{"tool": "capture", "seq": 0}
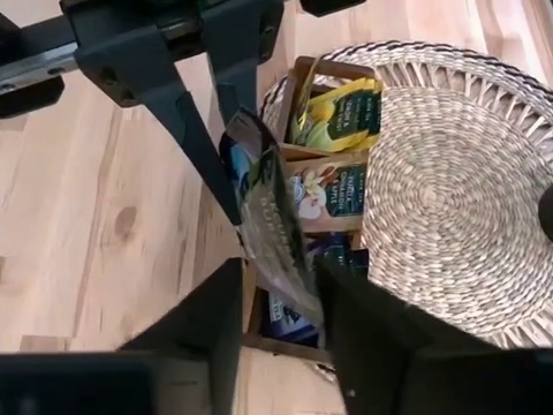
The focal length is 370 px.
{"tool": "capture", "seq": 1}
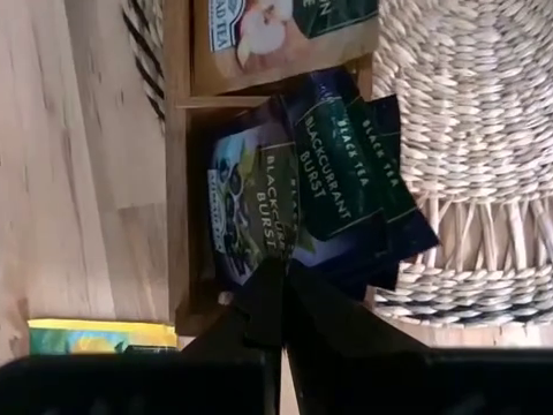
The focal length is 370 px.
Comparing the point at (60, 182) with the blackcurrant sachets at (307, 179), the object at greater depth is the point at (60, 182).
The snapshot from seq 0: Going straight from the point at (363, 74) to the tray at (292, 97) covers 0.063 metres.
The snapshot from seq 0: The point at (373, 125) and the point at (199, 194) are 0.163 metres apart.
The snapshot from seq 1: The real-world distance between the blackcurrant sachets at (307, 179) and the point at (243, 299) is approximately 0.057 metres.
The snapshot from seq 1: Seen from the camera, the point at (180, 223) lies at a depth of 0.136 metres.
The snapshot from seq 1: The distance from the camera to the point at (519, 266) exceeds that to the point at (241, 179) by 0.070 metres.
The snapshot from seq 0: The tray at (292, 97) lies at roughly 0.326 metres from the camera.
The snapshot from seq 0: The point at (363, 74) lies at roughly 0.324 metres from the camera.
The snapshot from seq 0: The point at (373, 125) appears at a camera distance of 0.304 metres.
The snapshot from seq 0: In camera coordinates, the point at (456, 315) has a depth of 0.320 metres.
